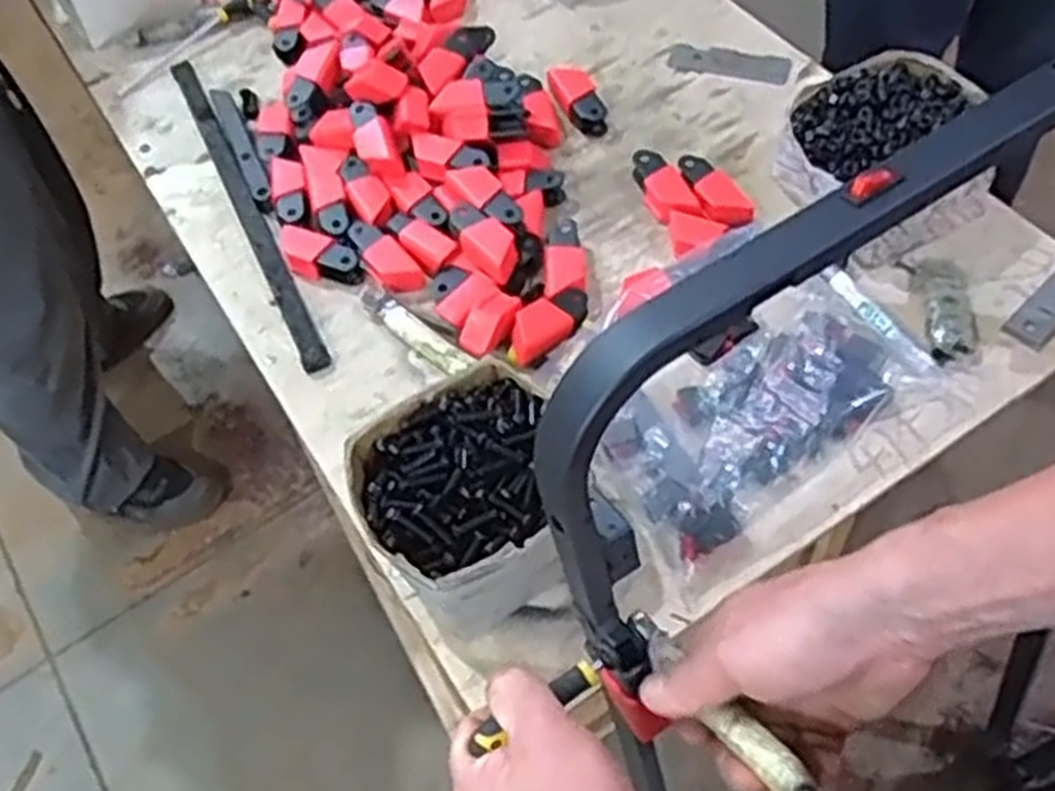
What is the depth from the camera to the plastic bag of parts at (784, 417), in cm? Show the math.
Edges: (605, 542), (895, 317)
Actual size across the view ≈ 27.8 cm
Apparent size = √((895 - 605)² + (542 - 317)²) = 367 px
Focal length ≈ 990 px
Distance from the camera = focal length · actual size / apparent size = 990 · 27.8 / 367 = 75.0 cm
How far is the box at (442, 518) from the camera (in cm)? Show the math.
Edges: (419, 393), (526, 608)
Actual size across the view ≈ 16.7 cm
Apparent size = √((526 - 419)² + (608 - 393)²) = 240 px
Distance from the camera = focal length · actual size / apparent size = 990 · 16.7 / 240 = 68.9 cm
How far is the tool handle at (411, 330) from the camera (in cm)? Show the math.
Edges: (361, 292), (463, 370)
Actual size across the view ≈ 10.7 cm
Apparent size = √((463 - 361)² + (370 - 292)²) = 128 px
Distance from the camera = focal length · actual size / apparent size = 990 · 10.7 / 128 = 82.8 cm
